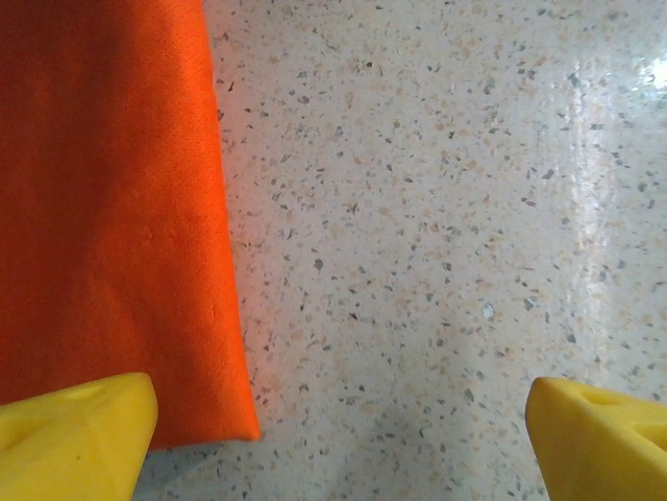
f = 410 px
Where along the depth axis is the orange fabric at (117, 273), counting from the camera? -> roughly 14.0 centimeters
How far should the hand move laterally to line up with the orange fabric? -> 7.8 centimeters to the left
